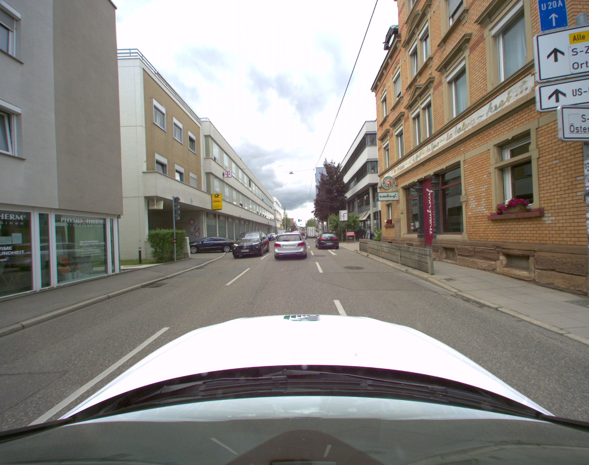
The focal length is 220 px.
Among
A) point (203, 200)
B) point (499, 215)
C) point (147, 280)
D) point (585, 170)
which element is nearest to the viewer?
point (585, 170)

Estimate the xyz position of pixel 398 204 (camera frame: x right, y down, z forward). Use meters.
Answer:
(5.84, -1.57, 12.95)

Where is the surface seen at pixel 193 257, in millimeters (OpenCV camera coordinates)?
(-7407, 1807, 15604)

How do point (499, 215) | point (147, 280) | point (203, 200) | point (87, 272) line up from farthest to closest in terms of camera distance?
point (203, 200)
point (87, 272)
point (147, 280)
point (499, 215)

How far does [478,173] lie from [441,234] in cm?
283

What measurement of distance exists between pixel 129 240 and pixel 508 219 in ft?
61.6

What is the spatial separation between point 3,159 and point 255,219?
38.9m

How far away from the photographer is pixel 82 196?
26.2ft

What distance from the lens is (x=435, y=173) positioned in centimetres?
944

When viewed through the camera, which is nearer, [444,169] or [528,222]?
[528,222]

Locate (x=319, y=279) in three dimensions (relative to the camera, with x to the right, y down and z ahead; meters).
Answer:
(0.66, 1.53, 7.01)

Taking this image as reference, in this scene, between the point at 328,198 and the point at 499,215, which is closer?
the point at 499,215

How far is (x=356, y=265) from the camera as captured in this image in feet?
31.5

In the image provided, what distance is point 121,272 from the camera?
901cm

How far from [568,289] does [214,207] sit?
77.9 feet

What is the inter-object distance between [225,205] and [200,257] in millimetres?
13101

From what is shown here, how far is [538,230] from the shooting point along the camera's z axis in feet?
17.5

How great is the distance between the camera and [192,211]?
23.1m

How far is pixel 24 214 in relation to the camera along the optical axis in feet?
22.4

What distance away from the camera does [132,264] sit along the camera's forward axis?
1207cm

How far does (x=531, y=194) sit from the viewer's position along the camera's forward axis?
17.7 feet

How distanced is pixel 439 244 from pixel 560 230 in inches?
165

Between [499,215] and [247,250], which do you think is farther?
[247,250]
